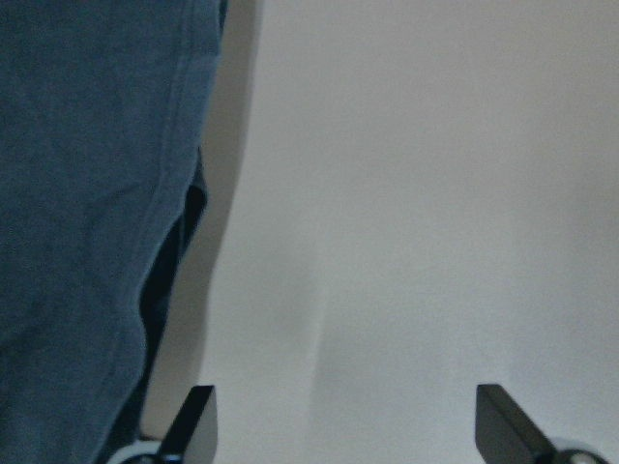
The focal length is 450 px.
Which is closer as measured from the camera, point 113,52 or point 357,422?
point 357,422

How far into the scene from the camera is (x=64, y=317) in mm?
185

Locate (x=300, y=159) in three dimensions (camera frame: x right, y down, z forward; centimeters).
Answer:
(-0.5, -3.6, 22.7)

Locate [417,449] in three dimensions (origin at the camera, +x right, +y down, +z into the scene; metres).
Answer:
(0.046, 0.095, 0.193)

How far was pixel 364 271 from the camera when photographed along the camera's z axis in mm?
214

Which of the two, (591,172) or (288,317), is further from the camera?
(591,172)

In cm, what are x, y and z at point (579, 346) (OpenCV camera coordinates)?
(12.8, 5.5, 21.3)

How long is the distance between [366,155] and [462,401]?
12.6 cm

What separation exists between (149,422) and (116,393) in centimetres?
2.2

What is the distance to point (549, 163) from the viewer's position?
0.784 feet

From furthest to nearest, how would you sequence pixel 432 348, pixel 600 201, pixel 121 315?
pixel 600 201 → pixel 432 348 → pixel 121 315

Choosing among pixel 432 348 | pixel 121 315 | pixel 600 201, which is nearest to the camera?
pixel 121 315

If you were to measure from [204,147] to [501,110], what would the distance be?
0.523 feet

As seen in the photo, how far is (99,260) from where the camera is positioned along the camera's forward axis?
0.630ft

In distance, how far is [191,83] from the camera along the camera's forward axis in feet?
0.699

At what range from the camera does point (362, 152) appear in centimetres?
23.1

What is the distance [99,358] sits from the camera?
0.180 m

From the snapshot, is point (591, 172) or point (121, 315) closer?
point (121, 315)

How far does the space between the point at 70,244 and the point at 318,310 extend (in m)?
0.113

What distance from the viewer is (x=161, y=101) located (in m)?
0.211

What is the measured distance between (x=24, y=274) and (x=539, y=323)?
23.3 cm

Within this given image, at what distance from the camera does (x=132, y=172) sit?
0.665 ft

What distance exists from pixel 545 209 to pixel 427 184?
0.064 meters
